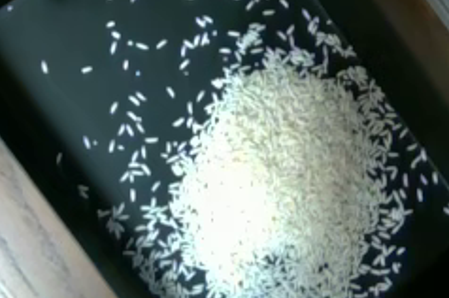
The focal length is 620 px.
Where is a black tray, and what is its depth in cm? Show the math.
Location: (25, 12)
Endpoints: (81, 244), (387, 26)
Size in pixels = sqrt((387 - 81)**2 + (244 - 26)**2) = 376 px
Actual size ~ 19.9 cm
Distance = focal length * actual size / size in pixels = 620 * 19.9 / 376 = 32.8 cm
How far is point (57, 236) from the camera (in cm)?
31.7
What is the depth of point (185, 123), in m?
0.33
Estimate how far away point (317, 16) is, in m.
0.34
